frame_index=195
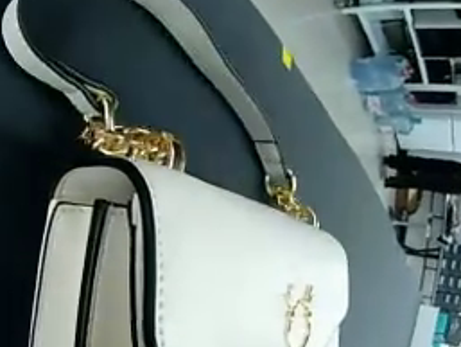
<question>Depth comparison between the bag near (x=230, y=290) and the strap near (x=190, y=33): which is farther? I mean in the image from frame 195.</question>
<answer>strap</answer>
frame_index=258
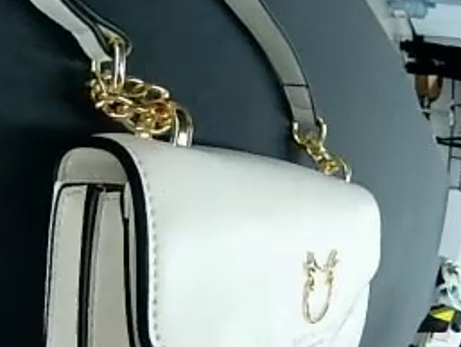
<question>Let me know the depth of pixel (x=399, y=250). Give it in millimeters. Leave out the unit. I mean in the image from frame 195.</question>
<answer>794</answer>
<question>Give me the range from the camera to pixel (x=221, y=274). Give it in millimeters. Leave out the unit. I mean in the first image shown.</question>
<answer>120</answer>
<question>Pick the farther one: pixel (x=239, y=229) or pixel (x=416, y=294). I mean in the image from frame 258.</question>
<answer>pixel (x=416, y=294)</answer>
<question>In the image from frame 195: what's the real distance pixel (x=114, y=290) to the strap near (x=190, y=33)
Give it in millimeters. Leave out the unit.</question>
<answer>144</answer>
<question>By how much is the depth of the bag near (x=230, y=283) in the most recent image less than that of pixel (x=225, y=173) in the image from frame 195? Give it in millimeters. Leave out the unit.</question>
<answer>112</answer>
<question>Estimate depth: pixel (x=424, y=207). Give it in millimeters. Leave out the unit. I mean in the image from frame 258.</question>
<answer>833</answer>
